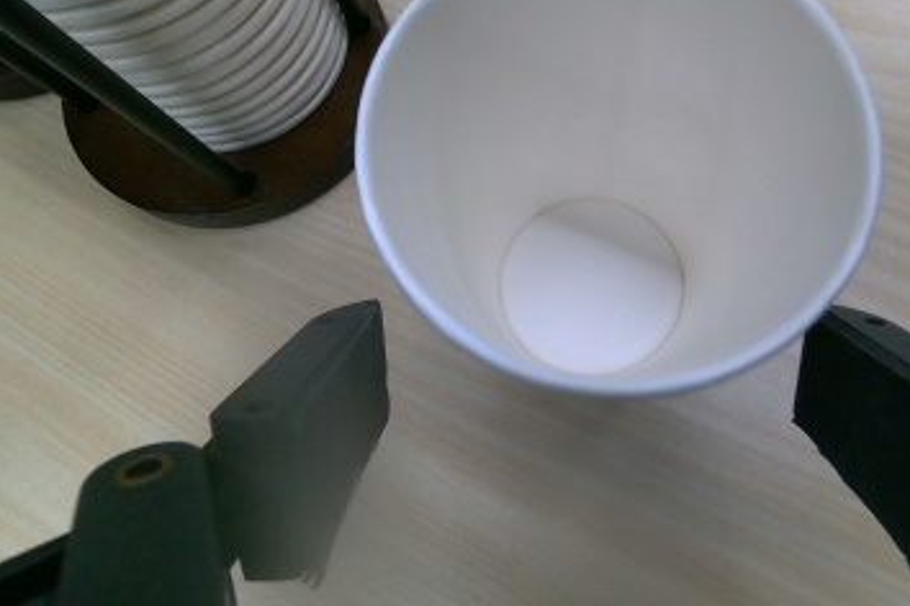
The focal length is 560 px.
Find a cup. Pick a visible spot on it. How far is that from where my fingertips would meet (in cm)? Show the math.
Where the fingertips would meet: at (585, 329), depth ~ 11.2 cm
Cup: at (620, 163), depth ~ 14.9 cm
Ahead = object depth - fingertip depth = 14.9 - 11.2 = 3.7 cm
Right of the fingertips ~ 1.2 cm
Down from the fingertips ~ -4.2 cm
Straight-line distance = sqrt(ahead**2 + right**2 + down**2) = sqrt(3.7**2 + 1.2**2 + (-4.2)**2) = 5.7 cm
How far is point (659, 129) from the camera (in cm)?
13.1
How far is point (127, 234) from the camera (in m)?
0.178
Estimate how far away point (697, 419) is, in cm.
15.5
